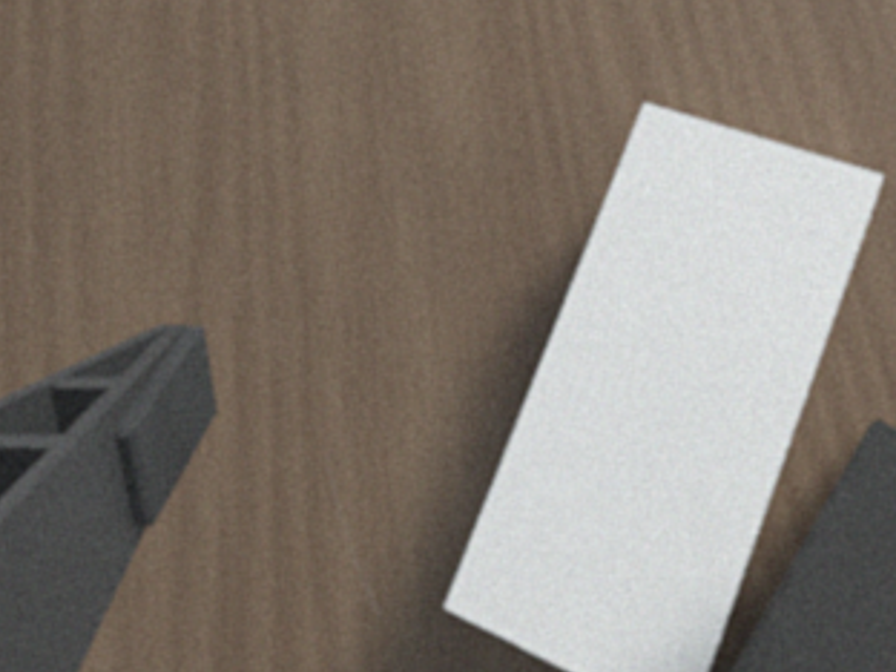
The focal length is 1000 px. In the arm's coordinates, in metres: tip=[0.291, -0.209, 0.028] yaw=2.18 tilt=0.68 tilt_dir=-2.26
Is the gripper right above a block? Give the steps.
Block: pixel (664, 409)
Where the gripper would land if lowered vertically: (613, 392)
Gap right in the picture ≈ 0.007 m
Gap up in the picture ≈ -0.002 m
Picture right, in the arm's axes = (cos(yaw), sin(yaw)) = (cos(2.18), sin(2.18)) = (-0.572, 0.820)
Picture up, in the arm's axes = (-sin(yaw), cos(yaw)) = (-0.820, -0.572)
Move = gap right × picture right + gap up × picture up = 0.007 × (-0.572, 0.820) + (-0.002) × (-0.820, -0.572) = (-0.002, 0.007) m
Target = tip + move = (0.291, -0.209) + (-0.002, 0.007) = (0.289, -0.202) m
Distance to move = √((-0.002)² + 0.007²) = 0.007 m
Lined up (within 0.02 m)? 0.007 < 0.02, so yes
